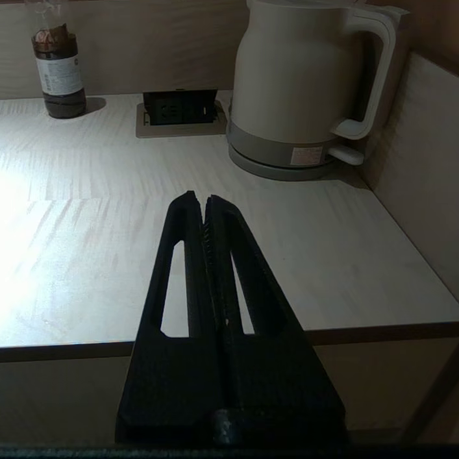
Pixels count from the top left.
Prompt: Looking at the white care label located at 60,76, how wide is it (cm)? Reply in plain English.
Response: Side to side, the width of the white care label located at 60,76 is about 5.9 centimeters.

